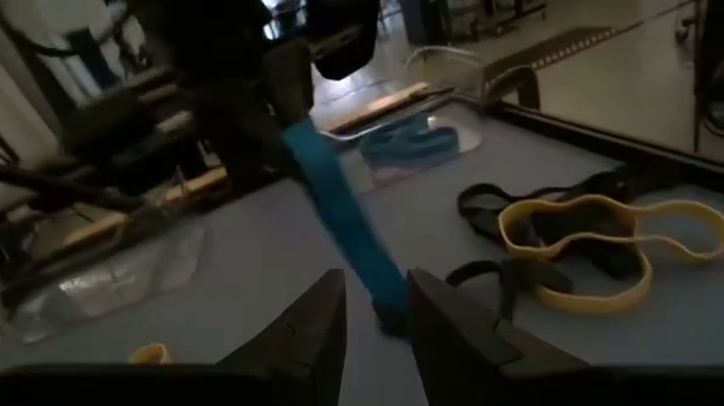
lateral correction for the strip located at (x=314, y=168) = left by 1.0 inches
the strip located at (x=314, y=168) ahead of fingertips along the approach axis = 3.7 inches
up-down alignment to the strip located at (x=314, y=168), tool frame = up by 0.4 inches
